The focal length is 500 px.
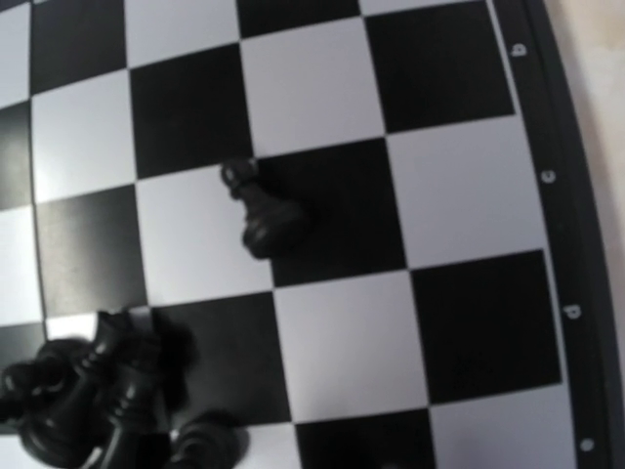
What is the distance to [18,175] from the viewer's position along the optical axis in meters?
0.128

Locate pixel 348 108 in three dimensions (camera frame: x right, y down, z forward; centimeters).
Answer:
(1.0, -3.0, 11.7)

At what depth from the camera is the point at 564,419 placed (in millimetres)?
104

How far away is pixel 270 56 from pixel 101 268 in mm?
69

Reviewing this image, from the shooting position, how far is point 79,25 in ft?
0.426

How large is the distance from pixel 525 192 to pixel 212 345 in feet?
0.268

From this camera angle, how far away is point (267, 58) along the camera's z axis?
0.396ft

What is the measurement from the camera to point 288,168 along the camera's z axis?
117mm

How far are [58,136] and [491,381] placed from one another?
0.419 feet

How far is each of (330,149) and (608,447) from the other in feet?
0.320

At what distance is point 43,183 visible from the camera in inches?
5.00

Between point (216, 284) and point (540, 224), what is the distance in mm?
77

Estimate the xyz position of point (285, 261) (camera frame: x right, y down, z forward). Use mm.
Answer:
(-5, 6, 116)

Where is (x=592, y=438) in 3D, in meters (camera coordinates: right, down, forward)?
(0.067, 0.048, 0.103)

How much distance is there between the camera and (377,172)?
11.4cm

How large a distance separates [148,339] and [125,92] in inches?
2.55

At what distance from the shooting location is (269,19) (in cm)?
12.2

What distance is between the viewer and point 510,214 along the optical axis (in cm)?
10.9
